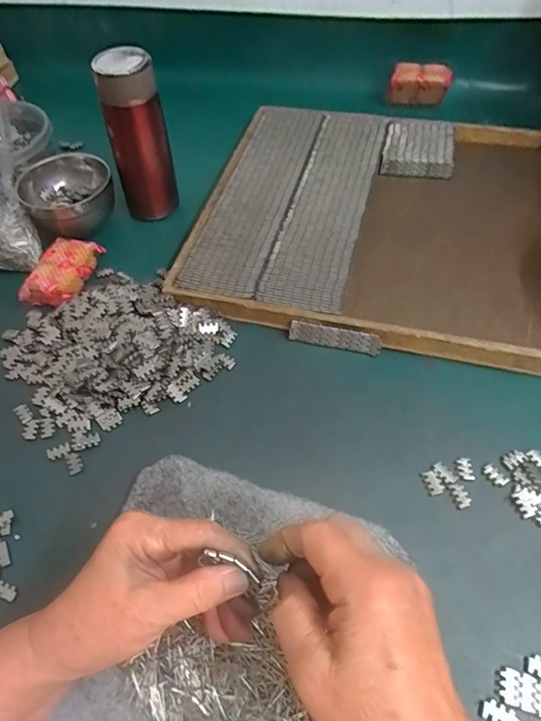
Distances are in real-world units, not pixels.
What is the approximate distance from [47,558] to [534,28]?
2.878 ft

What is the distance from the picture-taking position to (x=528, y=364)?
42.5 cm

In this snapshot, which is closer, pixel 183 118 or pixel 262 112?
pixel 262 112

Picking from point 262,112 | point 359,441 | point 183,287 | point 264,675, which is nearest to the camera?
point 264,675

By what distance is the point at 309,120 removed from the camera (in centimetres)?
68.4

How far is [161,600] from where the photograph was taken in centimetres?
22.2

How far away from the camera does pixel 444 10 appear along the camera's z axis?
705mm

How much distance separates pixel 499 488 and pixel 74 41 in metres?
0.943

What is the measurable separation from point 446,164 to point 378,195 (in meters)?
0.105

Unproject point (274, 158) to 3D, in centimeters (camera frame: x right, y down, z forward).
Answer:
(0.2, -25.6, 62.8)

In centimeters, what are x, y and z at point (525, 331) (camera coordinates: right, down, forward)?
(24.7, -2.3, 46.9)

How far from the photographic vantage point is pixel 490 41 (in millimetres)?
719

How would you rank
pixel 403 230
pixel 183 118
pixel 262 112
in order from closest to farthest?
1. pixel 403 230
2. pixel 262 112
3. pixel 183 118

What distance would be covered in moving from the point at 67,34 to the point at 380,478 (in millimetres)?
891

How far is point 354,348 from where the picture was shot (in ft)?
1.476

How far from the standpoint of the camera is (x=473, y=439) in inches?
15.24

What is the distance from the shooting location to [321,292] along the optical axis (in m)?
0.473

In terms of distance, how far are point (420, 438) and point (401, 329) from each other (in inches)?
4.18

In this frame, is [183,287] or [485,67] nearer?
[183,287]

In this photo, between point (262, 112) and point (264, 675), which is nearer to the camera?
point (264, 675)

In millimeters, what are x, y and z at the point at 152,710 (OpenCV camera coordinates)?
(-73, 219, 256)

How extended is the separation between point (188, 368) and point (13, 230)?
266mm

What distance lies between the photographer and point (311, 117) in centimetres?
68.9
